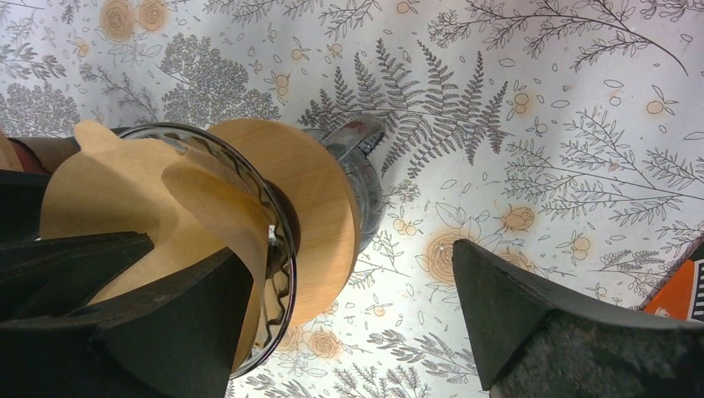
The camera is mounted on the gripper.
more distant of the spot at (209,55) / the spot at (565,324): the spot at (209,55)
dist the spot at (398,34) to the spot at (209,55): 16.3 centimeters
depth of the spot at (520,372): 8.8 centimeters
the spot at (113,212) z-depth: 14.4 centimeters
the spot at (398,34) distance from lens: 26.0 centimeters
